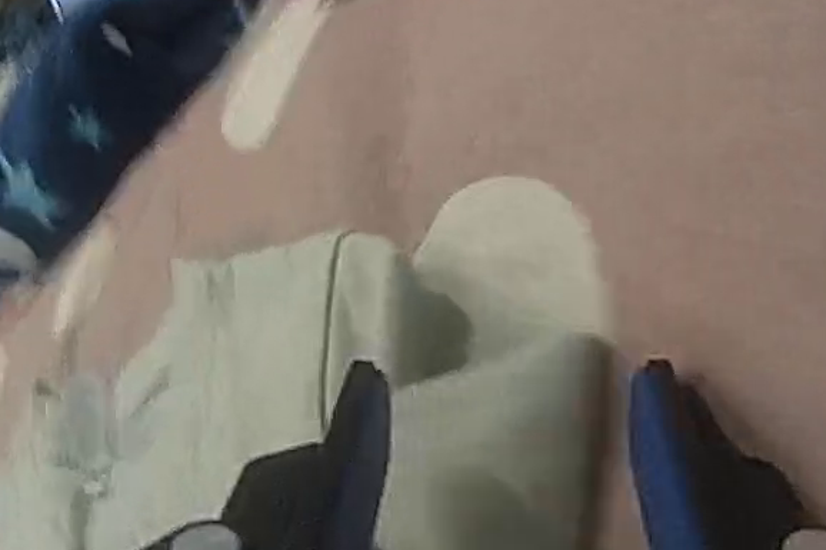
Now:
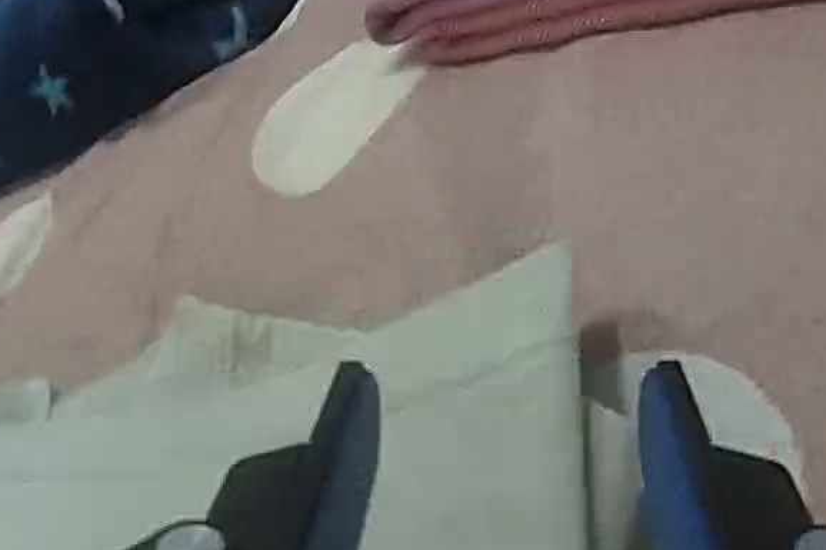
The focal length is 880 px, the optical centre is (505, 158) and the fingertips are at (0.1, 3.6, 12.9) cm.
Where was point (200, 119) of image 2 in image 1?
[199, 109]
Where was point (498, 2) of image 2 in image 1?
out of view
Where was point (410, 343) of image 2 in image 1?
[316, 250]
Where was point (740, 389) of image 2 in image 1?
[550, 207]
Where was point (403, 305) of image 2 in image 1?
[311, 211]
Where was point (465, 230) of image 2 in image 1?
[352, 128]
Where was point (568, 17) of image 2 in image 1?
out of view
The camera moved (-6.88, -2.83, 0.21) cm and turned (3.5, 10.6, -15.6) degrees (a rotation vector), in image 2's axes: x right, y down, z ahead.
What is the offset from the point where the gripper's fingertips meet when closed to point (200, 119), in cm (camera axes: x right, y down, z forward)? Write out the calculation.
Match in image 1: (199, 109)
Lens distortion: small
With the camera's turn undone = (199, 109) rotated by (-3.5, -10.6, 15.6) degrees = (26, 50)
Parallax in x = 26 − 200 = -174 px
Pixels from centre = 26 − 505 = -479 px
Depth = (focal length × move right − pixels from centre × move ahead) ÷ parallax = (880 × (-6.88) − (-479) × 0.21) ÷ (-174) = (-6054.4 − (-100.59)) ÷ (-174) = -5953.81 ÷ (-174) = 34.2 cm
Right of the camera ≈ -12.4 cm
Down from the camera ≈ -1.6 cm
Offset = (right, down, depth) − fingertips = (-12.4, -1.6, 34.2) − (0.1, 3.6, 12.9) = (-12.5, -5.2, 21.3) cm
Would closing now pinch that exact spot? no
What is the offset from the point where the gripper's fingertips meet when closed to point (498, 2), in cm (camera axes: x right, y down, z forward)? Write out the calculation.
Match in image 1: out of view, so can't triangulate
Estimated depth ≈ 25.6 cm
Right of the camera = (x − centre x) × depth ÷ focal length = (498 − 505) × 25.6 ÷ 880 = -0.2 cm
Down from the camera = (y − centre y) × depth ÷ focal length = (2 − 158) × 25.6 ÷ 880 = -4.5 cm
Offset = (right, down, depth) − fingertips = (-0.2, -4.5, 25.6) − (0.1, 3.6, 12.9) = (-0.3, -8.1, 12.7) cm
Would closing now pinch that exact spot? no
